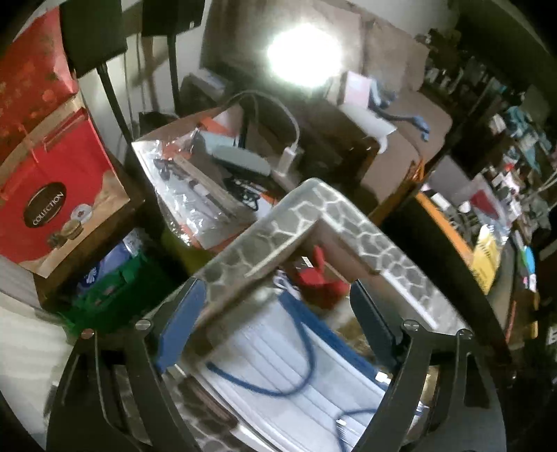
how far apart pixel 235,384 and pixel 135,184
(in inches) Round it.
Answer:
20 inches.
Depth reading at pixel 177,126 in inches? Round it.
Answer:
19 inches.
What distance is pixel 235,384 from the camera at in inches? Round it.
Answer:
5 inches.
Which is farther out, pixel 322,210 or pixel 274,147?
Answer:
Pixel 274,147.
